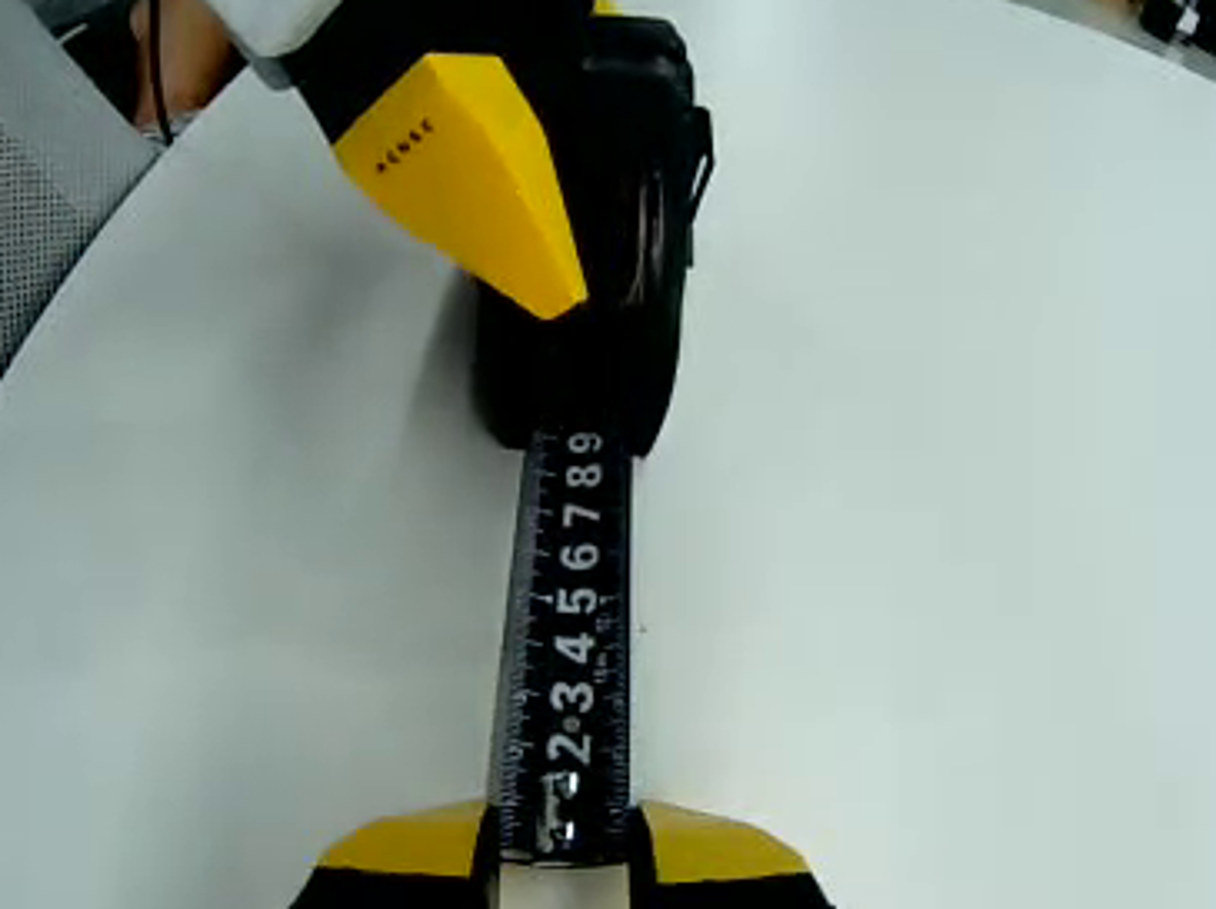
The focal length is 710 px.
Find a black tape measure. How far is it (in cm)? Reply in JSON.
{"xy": [564, 740], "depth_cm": 12.0}
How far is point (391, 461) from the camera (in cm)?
17.4
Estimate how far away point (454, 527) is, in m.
0.162
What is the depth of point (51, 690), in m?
0.145
